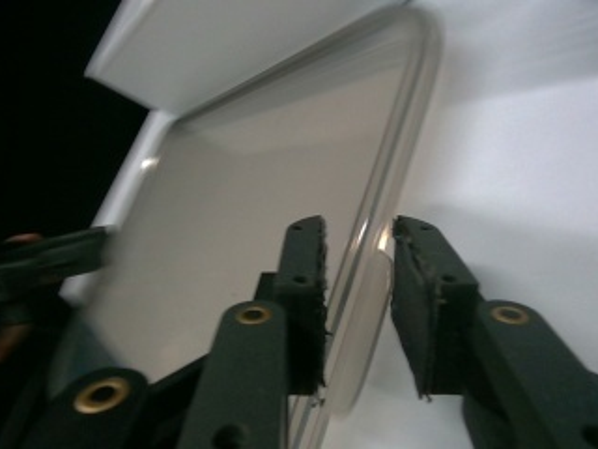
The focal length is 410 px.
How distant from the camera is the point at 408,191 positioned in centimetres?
12.3

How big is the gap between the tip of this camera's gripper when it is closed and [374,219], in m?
0.019

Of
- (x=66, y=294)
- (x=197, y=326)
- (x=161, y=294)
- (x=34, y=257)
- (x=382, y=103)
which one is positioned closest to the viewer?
(x=382, y=103)

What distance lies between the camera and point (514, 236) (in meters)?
0.098

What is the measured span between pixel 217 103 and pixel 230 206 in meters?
0.121

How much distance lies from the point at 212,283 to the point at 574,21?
18.1 centimetres

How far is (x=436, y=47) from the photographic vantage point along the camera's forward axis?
0.479 ft

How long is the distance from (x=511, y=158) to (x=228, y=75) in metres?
0.210

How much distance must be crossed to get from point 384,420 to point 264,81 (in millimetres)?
216

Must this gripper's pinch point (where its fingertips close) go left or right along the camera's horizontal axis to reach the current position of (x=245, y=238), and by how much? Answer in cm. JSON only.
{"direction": "left", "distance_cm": 4.2}

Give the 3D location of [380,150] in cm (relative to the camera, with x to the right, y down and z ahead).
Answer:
(2.9, -2.6, 14.3)

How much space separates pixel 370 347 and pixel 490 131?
0.071 meters

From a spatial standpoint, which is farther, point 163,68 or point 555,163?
point 163,68

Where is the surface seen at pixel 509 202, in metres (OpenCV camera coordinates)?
(0.055, -0.006, 0.103)

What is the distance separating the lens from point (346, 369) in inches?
4.23

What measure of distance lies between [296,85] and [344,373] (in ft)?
0.539

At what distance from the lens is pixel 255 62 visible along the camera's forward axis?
24.5 centimetres

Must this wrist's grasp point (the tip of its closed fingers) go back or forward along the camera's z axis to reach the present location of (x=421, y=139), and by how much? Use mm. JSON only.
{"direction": "forward", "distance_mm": 24}

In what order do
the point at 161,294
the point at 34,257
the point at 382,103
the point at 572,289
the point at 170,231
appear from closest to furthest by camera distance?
the point at 572,289
the point at 382,103
the point at 161,294
the point at 170,231
the point at 34,257

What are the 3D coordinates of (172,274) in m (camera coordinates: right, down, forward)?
(-0.076, 0.030, 0.253)

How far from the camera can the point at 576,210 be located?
8.9cm

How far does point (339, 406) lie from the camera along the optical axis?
4.09 inches

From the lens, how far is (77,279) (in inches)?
16.59

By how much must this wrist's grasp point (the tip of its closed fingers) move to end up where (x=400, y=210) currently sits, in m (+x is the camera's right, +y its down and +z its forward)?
(0.015, -0.011, 0.008)

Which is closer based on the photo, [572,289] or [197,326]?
[572,289]

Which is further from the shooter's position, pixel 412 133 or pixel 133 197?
pixel 133 197

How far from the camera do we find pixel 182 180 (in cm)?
30.7
